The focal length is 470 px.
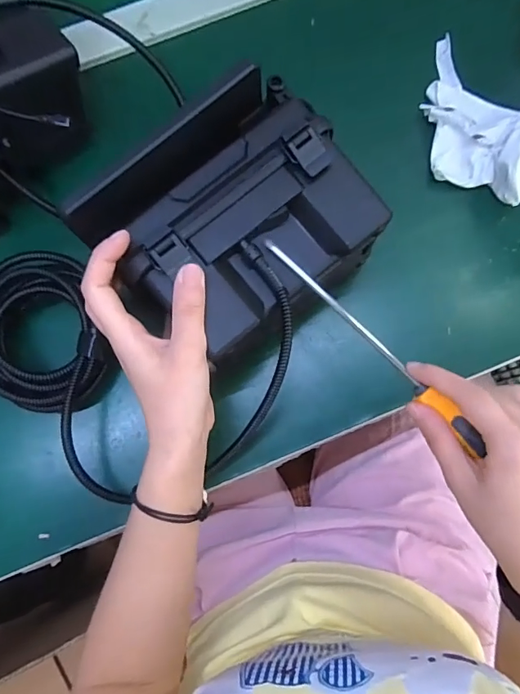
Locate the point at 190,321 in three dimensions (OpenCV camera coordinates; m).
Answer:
(-0.043, -0.015, 0.295)

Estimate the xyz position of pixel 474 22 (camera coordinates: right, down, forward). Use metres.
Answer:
(0.210, -0.315, 0.473)

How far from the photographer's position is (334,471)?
0.563m

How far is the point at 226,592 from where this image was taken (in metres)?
0.455

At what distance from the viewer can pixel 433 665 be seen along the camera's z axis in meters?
0.248

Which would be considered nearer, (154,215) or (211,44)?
(154,215)

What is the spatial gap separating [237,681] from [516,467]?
0.201 m

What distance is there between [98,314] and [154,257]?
0.051 metres

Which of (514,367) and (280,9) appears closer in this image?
(280,9)

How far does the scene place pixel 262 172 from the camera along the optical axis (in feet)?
1.059

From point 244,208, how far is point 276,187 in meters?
0.026

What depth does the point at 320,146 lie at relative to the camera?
1.041 ft

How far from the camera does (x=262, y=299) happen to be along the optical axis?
32.2 centimetres

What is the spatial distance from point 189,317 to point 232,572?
30.3 cm

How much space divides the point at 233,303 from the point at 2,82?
0.713 ft

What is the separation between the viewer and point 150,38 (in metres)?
0.456

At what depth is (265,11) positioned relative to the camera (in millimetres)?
456

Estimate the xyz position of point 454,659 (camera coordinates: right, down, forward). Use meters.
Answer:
(0.114, 0.184, 0.255)

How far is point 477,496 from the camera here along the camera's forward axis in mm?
277

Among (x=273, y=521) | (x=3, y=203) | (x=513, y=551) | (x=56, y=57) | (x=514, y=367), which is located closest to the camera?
(x=513, y=551)

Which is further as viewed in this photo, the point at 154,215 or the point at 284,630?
the point at 284,630

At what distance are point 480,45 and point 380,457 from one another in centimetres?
43.2

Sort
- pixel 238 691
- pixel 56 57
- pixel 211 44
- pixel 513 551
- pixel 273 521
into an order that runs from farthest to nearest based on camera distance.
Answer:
pixel 273 521
pixel 211 44
pixel 56 57
pixel 513 551
pixel 238 691
